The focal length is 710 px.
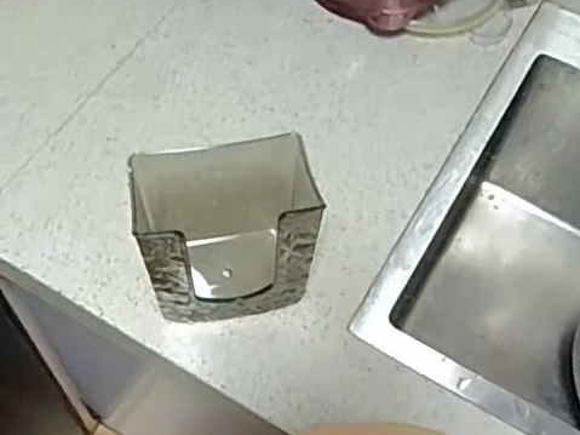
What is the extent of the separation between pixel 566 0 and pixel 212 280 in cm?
51.6

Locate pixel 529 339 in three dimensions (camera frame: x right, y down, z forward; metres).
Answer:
(0.281, 0.146, 0.832)

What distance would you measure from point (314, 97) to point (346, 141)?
0.058 metres

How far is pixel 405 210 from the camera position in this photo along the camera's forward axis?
0.635 metres

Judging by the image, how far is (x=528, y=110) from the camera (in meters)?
0.835

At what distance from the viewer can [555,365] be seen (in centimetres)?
81.2

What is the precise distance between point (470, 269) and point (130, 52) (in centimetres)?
47.1

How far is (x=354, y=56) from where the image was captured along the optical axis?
0.725 m

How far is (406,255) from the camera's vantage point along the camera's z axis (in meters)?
0.611

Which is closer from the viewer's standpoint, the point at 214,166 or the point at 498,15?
the point at 214,166

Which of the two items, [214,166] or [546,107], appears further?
[546,107]

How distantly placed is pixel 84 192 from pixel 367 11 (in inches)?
13.17

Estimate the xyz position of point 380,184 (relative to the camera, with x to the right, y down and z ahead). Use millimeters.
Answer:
(81, -28, 645)

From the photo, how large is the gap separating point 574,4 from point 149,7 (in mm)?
460

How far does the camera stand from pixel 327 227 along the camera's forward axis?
2.011 feet

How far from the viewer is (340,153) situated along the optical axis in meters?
0.653

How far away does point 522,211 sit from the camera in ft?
2.992

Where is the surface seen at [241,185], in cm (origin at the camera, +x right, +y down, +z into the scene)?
(-4.5, -2.7, 64.0)

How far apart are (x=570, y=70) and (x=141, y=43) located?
1.469 ft

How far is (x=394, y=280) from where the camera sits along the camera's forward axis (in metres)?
0.598
